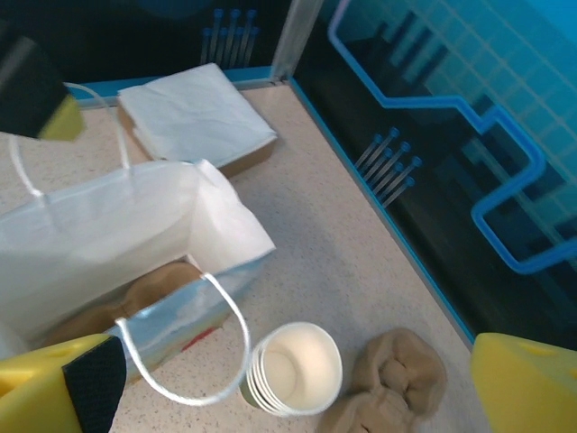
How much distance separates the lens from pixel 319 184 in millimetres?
725

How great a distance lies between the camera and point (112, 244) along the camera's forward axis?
359mm

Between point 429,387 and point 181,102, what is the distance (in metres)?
0.60

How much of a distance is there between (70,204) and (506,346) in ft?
1.00

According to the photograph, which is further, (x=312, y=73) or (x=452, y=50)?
(x=312, y=73)

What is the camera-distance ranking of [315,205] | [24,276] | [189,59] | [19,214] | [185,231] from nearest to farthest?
1. [19,214]
2. [24,276]
3. [185,231]
4. [315,205]
5. [189,59]

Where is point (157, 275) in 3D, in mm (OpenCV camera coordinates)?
(-179, 75, 475)

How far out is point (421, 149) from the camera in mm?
651

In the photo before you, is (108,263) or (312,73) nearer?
(108,263)

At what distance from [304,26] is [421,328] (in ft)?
2.23

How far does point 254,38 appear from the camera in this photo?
0.79m

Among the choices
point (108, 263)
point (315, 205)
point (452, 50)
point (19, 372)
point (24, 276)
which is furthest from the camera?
point (315, 205)

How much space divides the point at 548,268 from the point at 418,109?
332mm

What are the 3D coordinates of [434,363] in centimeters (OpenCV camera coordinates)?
(20.3, 20.2, 49.3)

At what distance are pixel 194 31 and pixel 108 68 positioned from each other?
0.18 metres

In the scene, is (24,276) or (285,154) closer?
(24,276)

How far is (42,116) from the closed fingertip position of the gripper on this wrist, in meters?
0.22

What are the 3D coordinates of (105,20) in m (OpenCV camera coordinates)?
(-0.313, -0.339, 0.592)

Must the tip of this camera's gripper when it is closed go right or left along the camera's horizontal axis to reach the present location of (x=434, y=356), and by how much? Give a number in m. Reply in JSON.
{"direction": "right", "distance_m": 0.203}

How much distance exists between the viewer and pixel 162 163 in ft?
1.03

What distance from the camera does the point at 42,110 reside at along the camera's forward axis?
0.21 m

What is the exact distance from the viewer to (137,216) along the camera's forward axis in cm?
34.9

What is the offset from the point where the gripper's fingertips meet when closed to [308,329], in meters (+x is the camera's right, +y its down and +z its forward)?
(0.019, 0.084, 0.291)

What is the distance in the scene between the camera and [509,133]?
52.2cm

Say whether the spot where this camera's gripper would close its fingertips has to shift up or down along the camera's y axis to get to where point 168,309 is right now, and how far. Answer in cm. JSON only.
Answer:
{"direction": "down", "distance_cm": 3.3}

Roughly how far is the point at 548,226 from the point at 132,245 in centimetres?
56.9

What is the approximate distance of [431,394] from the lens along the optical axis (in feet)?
1.54
